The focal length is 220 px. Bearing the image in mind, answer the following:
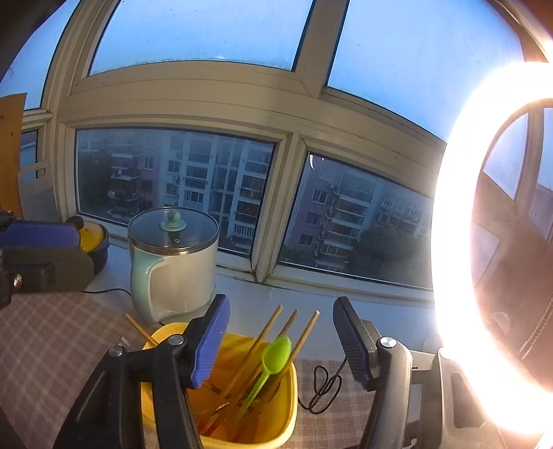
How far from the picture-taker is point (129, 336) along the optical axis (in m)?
0.264

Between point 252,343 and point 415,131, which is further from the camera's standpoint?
point 415,131

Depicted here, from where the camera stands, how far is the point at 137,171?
46.7 centimetres

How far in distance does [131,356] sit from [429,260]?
2.368ft

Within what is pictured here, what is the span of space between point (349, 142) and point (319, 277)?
338mm

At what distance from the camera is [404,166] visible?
0.383m

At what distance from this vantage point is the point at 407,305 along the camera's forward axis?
1.744ft

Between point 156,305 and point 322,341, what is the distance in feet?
1.022

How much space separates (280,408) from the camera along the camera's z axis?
0.490ft

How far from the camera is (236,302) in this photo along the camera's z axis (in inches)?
16.61

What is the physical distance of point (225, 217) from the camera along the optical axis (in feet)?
1.682

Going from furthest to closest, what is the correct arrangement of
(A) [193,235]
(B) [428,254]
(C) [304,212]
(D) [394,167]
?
(B) [428,254], (C) [304,212], (D) [394,167], (A) [193,235]

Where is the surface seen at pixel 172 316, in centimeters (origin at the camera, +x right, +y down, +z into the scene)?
(-18.7, 16.1, 32.9)

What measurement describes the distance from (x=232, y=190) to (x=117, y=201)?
357mm

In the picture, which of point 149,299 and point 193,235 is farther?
point 193,235

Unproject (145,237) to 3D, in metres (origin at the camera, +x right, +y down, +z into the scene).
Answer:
(-0.204, 0.016, 0.294)

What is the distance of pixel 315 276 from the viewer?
539 mm

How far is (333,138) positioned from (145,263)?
37.5 centimetres

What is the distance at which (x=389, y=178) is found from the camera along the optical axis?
1.441 ft

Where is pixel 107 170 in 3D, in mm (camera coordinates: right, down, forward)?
(-476, -163, 462)

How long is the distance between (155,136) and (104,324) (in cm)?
42.1

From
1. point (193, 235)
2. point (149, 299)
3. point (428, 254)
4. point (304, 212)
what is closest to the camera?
point (149, 299)

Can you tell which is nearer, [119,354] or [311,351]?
[119,354]
